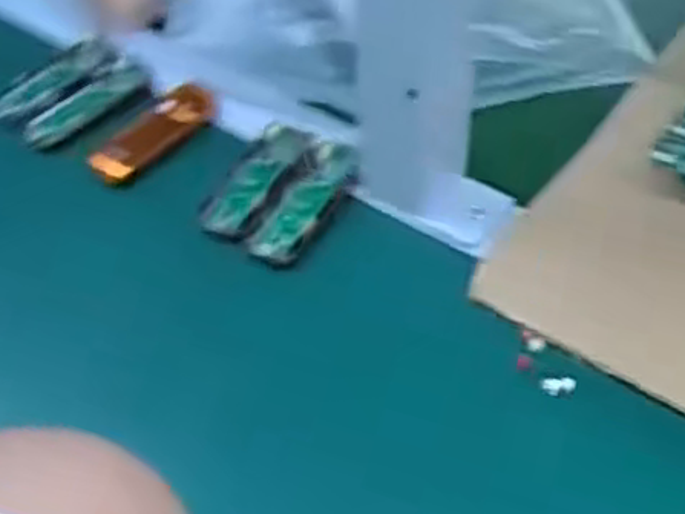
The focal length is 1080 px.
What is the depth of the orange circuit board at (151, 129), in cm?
59.9
